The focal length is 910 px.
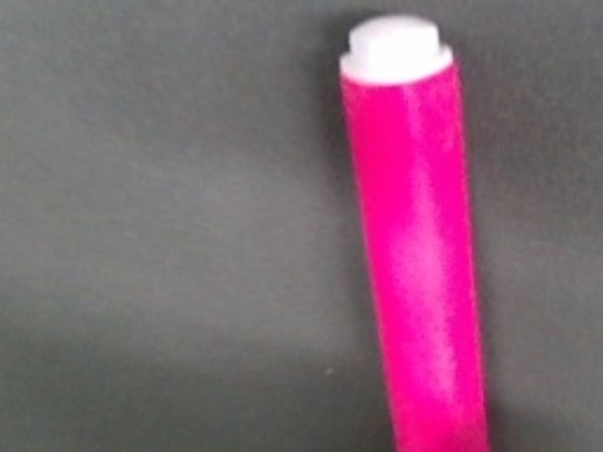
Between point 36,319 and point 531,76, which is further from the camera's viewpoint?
point 36,319

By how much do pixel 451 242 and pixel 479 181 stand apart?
11 millimetres

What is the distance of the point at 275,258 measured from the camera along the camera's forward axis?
15.0 centimetres

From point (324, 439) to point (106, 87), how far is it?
0.071m

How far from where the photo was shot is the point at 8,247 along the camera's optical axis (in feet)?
0.512

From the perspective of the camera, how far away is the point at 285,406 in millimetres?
162

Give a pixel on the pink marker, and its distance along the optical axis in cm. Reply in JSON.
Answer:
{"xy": [428, 347], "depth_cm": 14.2}

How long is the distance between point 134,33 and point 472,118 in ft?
0.165

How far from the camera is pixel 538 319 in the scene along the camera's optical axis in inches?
5.81

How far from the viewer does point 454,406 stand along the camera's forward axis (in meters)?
0.147

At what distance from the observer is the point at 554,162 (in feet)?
0.447

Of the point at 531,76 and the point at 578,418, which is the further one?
the point at 578,418

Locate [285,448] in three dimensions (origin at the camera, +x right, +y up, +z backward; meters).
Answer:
(-0.003, -0.041, -0.166)

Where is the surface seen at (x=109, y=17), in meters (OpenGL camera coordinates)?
(-0.027, 0.029, -0.137)

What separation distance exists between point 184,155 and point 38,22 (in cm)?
2.7

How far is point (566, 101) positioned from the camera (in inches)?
5.19

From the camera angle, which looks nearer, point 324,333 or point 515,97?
point 515,97

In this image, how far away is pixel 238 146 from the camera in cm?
14.3
